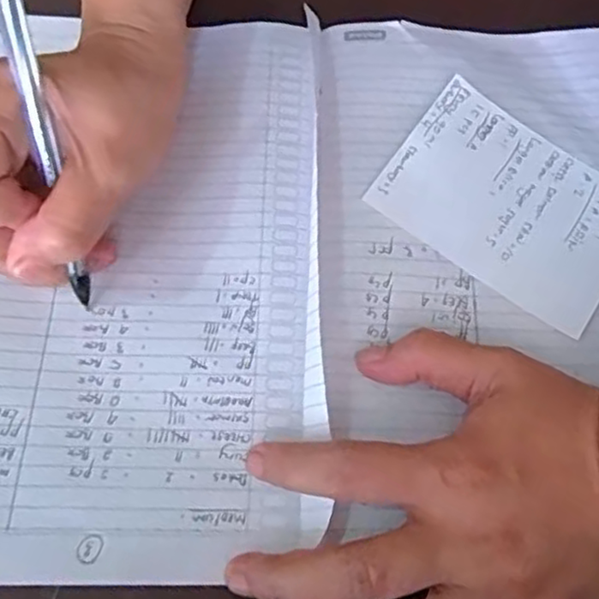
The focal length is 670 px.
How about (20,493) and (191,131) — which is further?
(191,131)

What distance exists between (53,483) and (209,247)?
0.106 metres

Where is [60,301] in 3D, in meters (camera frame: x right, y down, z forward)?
(-0.094, 0.000, 0.270)

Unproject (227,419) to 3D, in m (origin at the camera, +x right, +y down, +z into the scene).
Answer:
(-0.026, 0.045, 0.254)

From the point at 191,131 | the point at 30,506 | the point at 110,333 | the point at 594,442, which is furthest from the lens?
the point at 191,131

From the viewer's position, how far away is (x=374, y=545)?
208 millimetres

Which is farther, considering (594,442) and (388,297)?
(388,297)

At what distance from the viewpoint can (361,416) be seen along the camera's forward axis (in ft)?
0.822

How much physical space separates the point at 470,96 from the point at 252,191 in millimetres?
107

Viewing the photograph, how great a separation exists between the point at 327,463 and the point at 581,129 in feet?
0.644

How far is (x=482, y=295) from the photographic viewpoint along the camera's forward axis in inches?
10.69

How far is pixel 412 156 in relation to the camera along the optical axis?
0.937 ft

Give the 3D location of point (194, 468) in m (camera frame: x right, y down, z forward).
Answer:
(-0.038, 0.061, 0.247)

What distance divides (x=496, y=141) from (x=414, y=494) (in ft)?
0.534

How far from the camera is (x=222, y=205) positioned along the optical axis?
0.286 meters

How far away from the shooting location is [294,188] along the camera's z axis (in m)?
0.288

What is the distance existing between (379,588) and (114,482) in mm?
101

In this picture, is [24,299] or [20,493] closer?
[20,493]

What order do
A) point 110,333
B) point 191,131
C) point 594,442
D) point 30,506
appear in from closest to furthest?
point 594,442 → point 30,506 → point 110,333 → point 191,131

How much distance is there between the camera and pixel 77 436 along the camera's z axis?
0.250m

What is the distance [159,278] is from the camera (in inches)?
10.84

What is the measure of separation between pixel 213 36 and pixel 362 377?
0.574 feet

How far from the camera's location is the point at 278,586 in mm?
213
